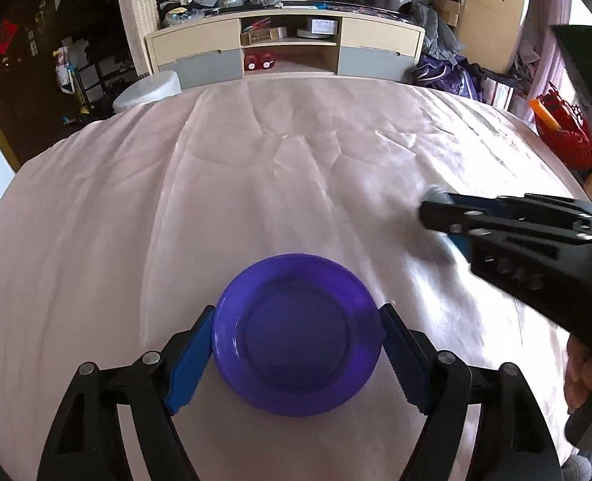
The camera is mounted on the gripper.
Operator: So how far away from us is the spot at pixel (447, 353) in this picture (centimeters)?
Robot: approx. 6.6 cm
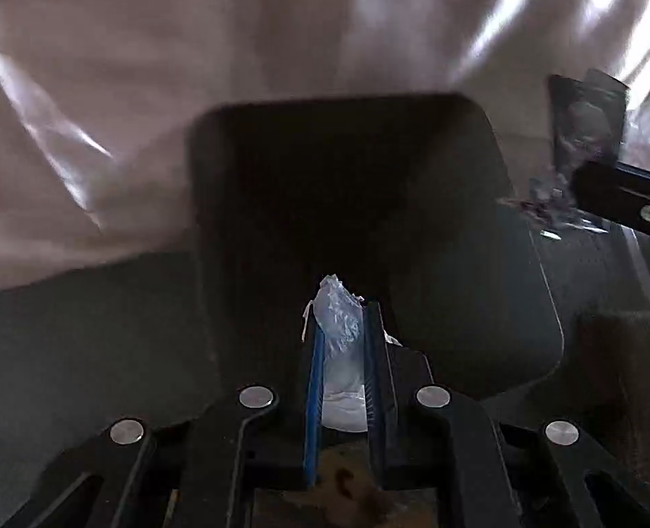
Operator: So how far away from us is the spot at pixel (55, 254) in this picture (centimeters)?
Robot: approx. 26.1 cm
